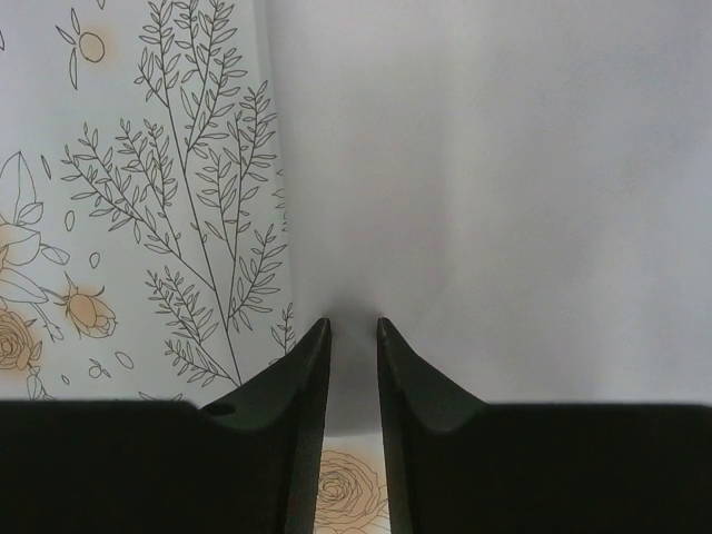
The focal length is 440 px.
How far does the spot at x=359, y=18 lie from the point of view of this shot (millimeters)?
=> The spot at x=359, y=18 sits about 124 mm away.
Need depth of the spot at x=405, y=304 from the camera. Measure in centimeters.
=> Around 14.9 cm.
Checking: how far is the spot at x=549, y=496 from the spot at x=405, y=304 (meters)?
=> About 0.120 m, straight-line.
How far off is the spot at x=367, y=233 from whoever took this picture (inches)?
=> Its depth is about 5.6 in.
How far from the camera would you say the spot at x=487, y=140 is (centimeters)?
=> The depth is 13.1 cm.
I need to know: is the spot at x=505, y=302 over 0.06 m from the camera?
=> Yes
